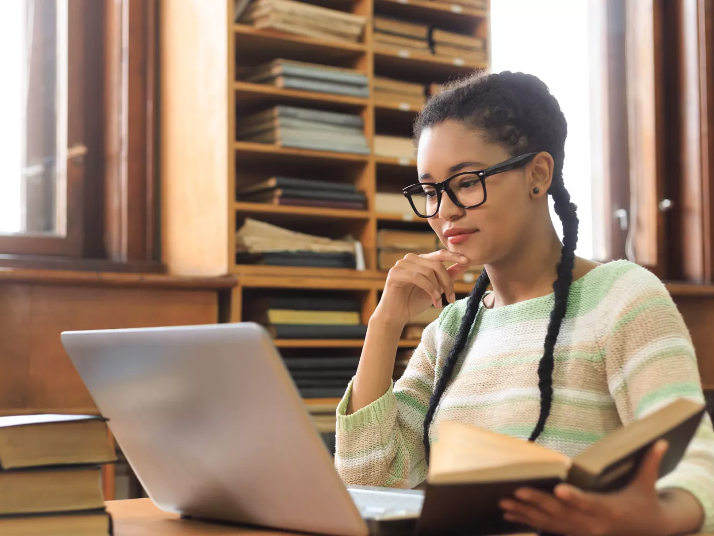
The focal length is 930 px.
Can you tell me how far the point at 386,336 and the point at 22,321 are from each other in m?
1.43

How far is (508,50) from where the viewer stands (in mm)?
3892

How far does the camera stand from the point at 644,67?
405cm

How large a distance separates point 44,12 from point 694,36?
8.80 ft

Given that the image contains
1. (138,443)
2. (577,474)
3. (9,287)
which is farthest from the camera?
(9,287)

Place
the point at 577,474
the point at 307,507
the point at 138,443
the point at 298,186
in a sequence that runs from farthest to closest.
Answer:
the point at 298,186 → the point at 138,443 → the point at 307,507 → the point at 577,474

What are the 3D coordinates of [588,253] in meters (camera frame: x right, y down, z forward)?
(1.02, -0.06, 4.05)

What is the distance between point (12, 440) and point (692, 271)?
12.0 ft

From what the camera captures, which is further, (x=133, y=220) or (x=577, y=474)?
(x=133, y=220)

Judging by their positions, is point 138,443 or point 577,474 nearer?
point 577,474

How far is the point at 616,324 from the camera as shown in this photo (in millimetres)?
1077

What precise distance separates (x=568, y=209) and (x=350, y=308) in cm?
156

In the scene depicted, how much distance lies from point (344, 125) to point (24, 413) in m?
1.27

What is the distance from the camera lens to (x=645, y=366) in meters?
1.00

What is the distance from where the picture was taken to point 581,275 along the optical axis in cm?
121

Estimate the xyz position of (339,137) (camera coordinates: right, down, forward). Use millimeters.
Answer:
(-55, -405, 2874)

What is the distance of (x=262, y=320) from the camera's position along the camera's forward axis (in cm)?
276

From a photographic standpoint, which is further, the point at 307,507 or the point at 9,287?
the point at 9,287

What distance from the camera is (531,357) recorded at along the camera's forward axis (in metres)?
1.17

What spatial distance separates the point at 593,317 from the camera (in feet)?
3.69

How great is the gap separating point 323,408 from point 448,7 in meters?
1.42

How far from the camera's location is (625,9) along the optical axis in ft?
13.6

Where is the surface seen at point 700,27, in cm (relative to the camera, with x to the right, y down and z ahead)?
(149, -104, 400)
